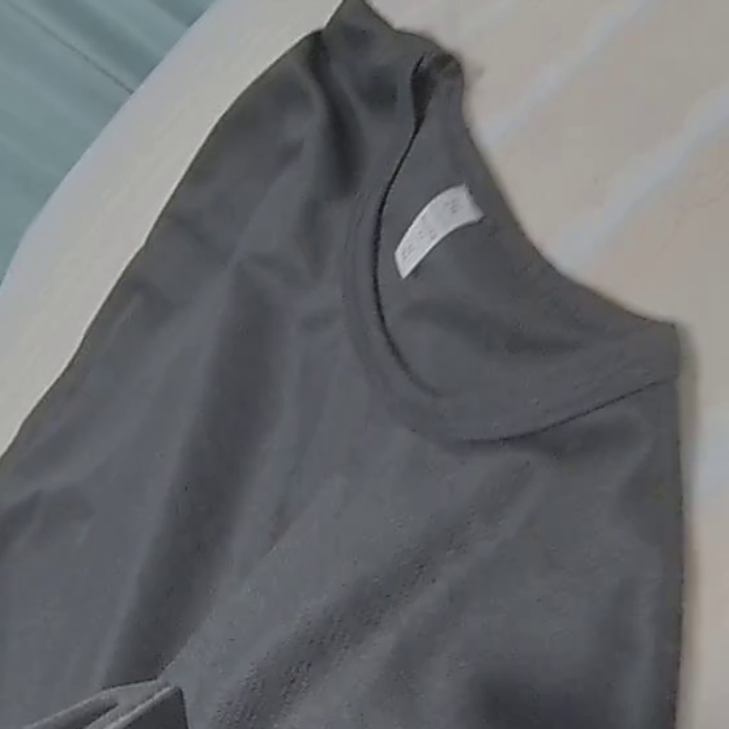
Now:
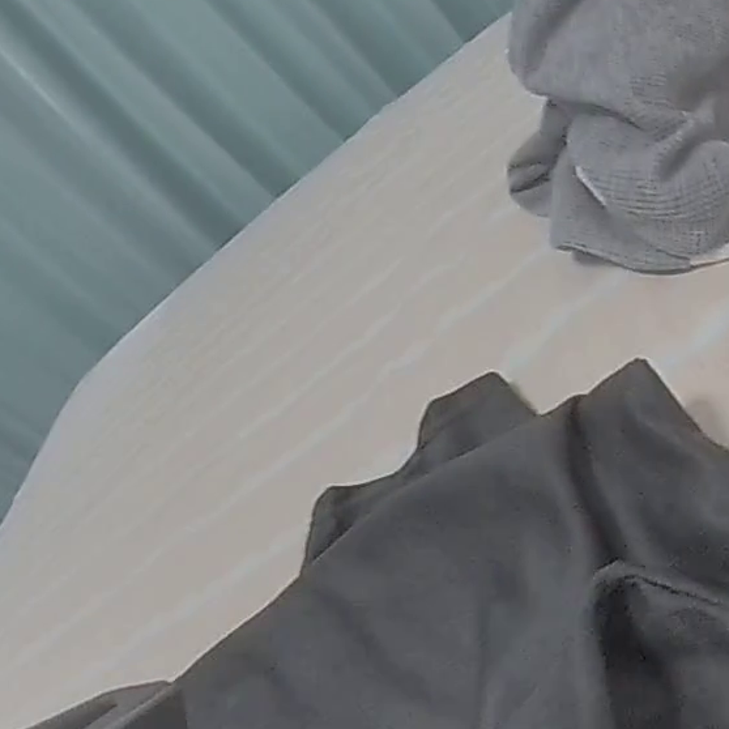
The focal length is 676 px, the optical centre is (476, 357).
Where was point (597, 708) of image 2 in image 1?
[310, 192]
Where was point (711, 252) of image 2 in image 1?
out of view
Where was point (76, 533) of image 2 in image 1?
[25, 317]
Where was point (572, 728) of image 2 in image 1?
[295, 207]
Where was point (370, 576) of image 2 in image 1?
[202, 190]
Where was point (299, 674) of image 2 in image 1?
[159, 276]
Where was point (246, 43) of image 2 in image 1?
out of view
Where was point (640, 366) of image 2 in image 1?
out of view
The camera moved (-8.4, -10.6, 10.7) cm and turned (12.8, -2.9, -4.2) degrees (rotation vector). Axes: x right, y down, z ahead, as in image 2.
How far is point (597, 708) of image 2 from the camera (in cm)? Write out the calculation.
Same point in image 1: (310, 192)
Lens distortion: too large to triangulate
Depth ~ 17.1 cm
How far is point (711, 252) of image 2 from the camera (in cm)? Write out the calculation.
Same point in image 1: out of view, so can't triangulate
Depth ~ 28.8 cm
